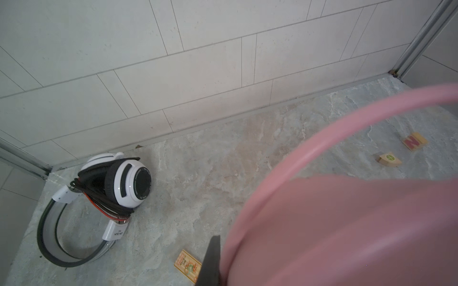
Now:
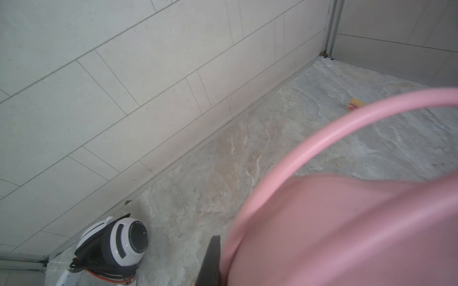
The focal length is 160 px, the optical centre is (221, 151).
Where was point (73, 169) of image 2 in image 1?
[97, 91]
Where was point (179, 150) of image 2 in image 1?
[204, 115]
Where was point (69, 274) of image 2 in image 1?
[67, 190]
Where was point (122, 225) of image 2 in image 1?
[130, 165]
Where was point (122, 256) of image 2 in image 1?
[123, 195]
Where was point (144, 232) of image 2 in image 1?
[149, 181]
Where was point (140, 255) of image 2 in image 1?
[139, 201]
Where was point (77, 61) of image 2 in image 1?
out of view
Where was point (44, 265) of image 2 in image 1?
[46, 173]
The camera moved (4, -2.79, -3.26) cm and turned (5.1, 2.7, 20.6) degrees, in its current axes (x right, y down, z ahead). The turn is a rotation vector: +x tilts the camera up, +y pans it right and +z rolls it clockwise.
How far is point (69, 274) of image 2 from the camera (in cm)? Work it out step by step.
Match in image 1: (67, 190)
Lens distortion: small, but non-square pixels can throw off triangulation
Depth by eye ≈ 34.5 cm
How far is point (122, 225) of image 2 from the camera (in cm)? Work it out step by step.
Match in image 1: (130, 165)
Lens distortion: small, but non-square pixels can throw off triangulation
Depth by eye ≈ 35.3 cm
